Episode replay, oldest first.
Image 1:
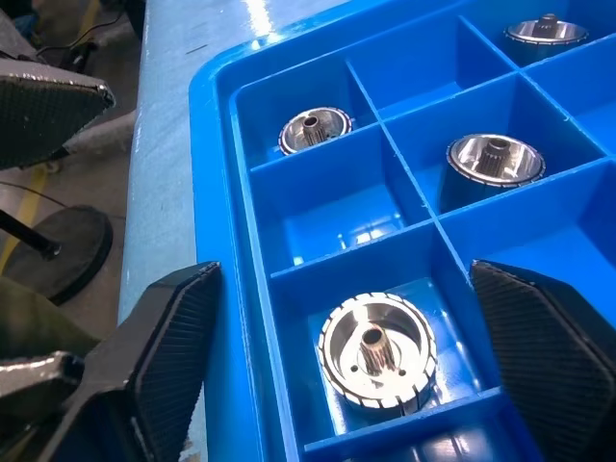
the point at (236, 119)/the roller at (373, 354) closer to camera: roller at (373, 354)
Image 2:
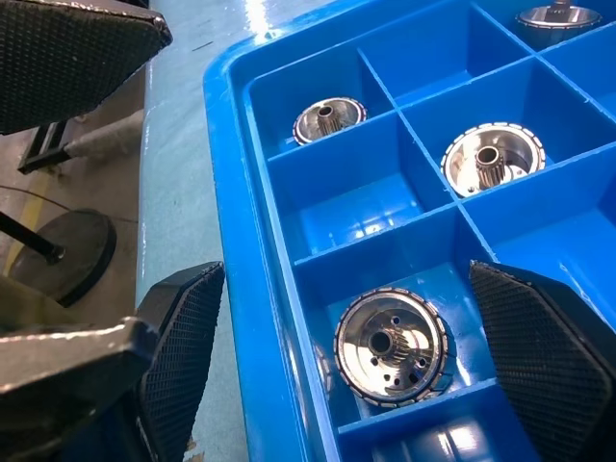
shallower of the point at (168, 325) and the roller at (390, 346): point at (168, 325)
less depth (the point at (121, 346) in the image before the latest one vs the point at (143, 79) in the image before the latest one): point at (121, 346) in the image before the latest one
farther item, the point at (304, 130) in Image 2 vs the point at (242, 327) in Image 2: point at (304, 130) in Image 2
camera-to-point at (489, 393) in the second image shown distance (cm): 9.2
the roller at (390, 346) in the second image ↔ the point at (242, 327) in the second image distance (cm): 4.6
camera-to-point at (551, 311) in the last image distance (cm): 6.9
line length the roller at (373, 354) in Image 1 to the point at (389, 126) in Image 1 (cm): 8.4
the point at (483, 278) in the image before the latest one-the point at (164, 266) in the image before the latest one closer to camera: point at (483, 278) in the image before the latest one
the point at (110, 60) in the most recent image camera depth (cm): 8.6
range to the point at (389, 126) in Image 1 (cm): 14.4
